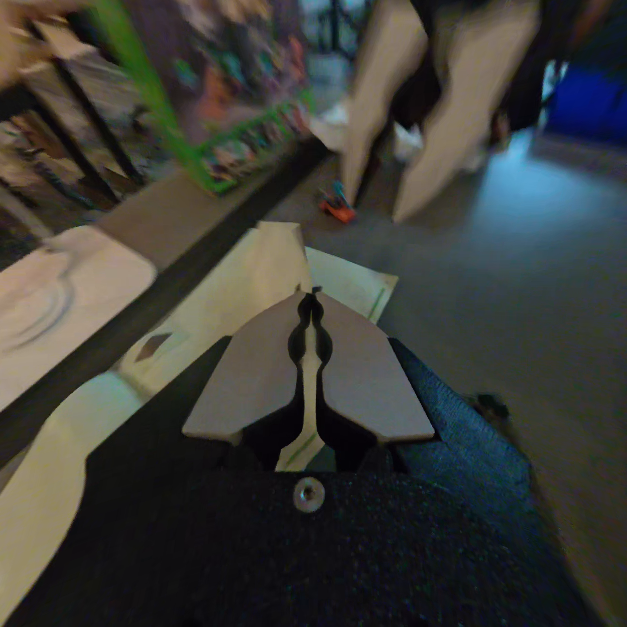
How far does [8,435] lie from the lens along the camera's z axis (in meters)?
0.21

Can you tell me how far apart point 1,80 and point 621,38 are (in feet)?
1.36

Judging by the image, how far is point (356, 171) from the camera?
14.8 centimetres

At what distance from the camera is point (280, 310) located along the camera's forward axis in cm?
10.9

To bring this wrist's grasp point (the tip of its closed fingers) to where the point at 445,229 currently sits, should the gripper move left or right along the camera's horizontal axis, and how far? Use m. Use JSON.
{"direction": "right", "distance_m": 0.147}

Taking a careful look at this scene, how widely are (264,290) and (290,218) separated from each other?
108 millimetres

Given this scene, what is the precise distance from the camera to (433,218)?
0.987 ft

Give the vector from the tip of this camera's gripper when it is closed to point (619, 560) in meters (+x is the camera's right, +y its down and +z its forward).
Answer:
(0.176, 0.150, 0.006)

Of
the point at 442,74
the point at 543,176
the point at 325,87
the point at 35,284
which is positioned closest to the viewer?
the point at 442,74

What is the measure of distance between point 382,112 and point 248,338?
0.14 metres

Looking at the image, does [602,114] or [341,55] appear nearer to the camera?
[602,114]

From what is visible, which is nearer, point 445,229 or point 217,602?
point 217,602

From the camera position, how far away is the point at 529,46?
11.1 centimetres

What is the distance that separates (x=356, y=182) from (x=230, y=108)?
252 mm

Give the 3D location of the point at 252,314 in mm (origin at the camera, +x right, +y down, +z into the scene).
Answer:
(-58, 1, 249)

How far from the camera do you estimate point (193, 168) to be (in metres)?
0.33

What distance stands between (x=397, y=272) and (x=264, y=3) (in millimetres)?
310

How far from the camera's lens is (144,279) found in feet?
0.92

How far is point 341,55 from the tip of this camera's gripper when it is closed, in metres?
3.32

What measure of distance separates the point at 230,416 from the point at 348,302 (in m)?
0.19

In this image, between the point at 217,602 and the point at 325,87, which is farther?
the point at 325,87

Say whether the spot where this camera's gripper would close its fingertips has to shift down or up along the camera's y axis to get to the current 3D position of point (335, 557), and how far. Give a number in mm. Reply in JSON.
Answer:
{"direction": "down", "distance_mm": 48}

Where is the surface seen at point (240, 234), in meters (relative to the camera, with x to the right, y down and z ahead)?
(-0.086, -0.093, 0.310)

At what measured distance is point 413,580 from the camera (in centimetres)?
4.0

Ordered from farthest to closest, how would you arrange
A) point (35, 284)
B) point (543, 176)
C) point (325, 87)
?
point (325, 87), point (543, 176), point (35, 284)

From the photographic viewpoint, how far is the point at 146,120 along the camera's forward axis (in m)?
2.03

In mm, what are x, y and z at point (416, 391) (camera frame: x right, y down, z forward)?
(29, 22, 75)
